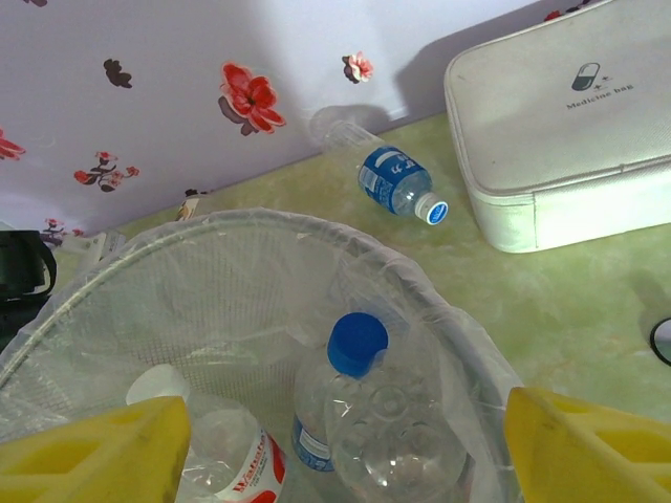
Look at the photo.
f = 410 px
- So how far away from us is the blue-labelled bottle located at (390, 181) in this picture (centimetres)? A rough figure will do.
= 46
- Depth check: is the white case located at (566, 116) in front of the red-labelled bottle located at (246, 465) from the camera's point of view? (yes/no)
= no
- Checking: how far is the floral wall located at (158, 63) from my camera right now (centimetres)? A rough figure will do.
= 53
- The blue-labelled bottle located at (390, 181) to the red-labelled bottle located at (246, 465), how far (centimetres)? A rough figure will do.
= 32
- Camera-to-blue-capped bottle located at (356, 347) range (centimetres)? A rough figure will do.
= 20
